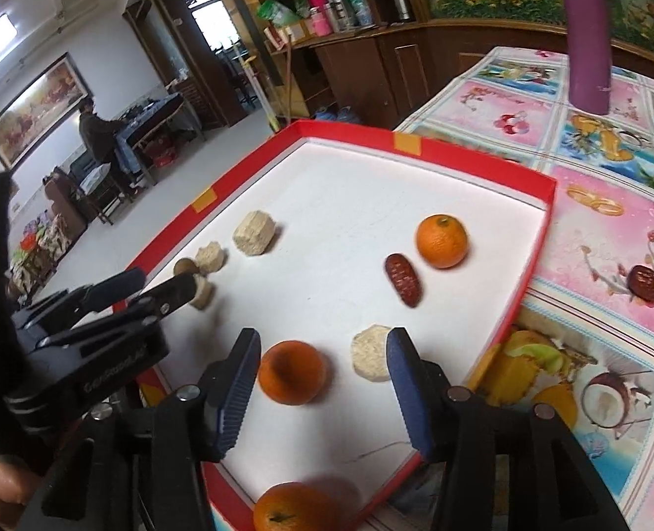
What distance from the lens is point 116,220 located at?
9.147 feet

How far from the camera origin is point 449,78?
3.777 ft

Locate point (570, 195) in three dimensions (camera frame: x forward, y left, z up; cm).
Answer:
(17.8, -19.2, 5.3)

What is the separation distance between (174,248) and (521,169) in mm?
296

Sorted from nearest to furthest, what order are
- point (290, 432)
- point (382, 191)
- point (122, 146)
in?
1. point (290, 432)
2. point (382, 191)
3. point (122, 146)

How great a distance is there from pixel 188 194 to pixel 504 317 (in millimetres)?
2671

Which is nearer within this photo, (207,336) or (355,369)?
(355,369)

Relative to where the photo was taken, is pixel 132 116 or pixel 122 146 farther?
pixel 132 116

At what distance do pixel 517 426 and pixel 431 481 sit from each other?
0.070 m

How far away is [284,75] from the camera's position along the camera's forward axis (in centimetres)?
176.4

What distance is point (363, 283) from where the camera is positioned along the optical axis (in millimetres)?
185

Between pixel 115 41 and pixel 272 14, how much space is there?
12.453ft

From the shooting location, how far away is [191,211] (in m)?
0.264

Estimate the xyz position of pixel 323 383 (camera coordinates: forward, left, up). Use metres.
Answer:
(0.143, 0.002, -0.058)

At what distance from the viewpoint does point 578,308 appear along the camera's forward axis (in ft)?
0.426

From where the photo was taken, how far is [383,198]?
8.91 inches

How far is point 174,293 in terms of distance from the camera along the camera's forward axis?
0.164 meters

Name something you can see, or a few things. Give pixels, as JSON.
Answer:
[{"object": "red tray", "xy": [536, 250]}]
